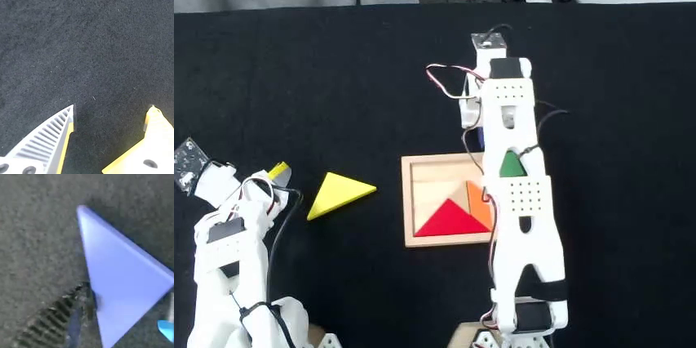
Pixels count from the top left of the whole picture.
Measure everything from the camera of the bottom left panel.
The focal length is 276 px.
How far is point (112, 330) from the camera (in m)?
0.125
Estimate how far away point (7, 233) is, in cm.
11.4
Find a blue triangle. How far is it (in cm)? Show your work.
Location: (120, 268)
Endpoints: (89, 279), (162, 264)
Apparent size = √((162 - 89)² + (279 - 264)²) = 75 px
Physical size ≈ 3.1 cm
Depth = focal length · physical size / apparent size = 276 · 3.1 / 75 = 11.4 cm
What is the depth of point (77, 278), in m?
0.121
